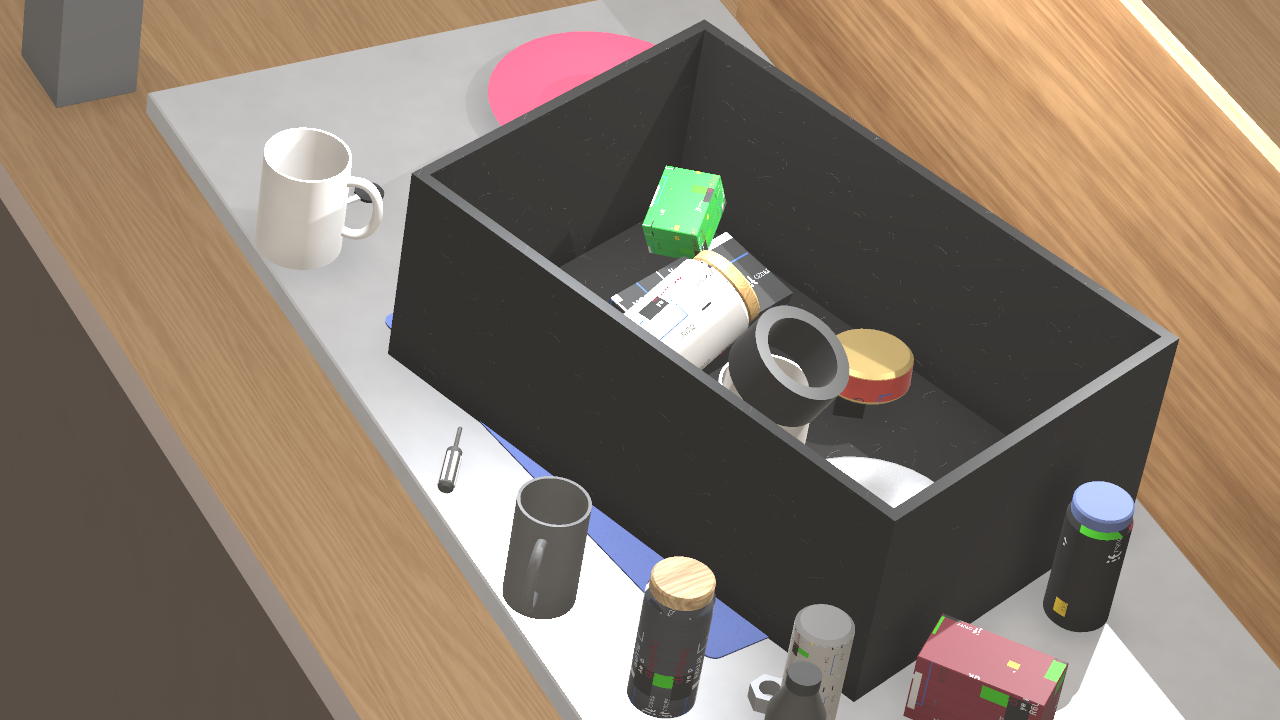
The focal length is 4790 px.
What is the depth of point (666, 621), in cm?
414.8
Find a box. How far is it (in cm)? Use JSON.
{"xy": [684, 213], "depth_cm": 458.0}
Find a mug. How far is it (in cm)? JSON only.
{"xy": [308, 199], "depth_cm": 457.7}
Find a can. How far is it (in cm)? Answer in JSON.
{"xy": [876, 366], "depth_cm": 452.6}
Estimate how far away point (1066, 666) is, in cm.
424.1
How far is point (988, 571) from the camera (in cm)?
434.4
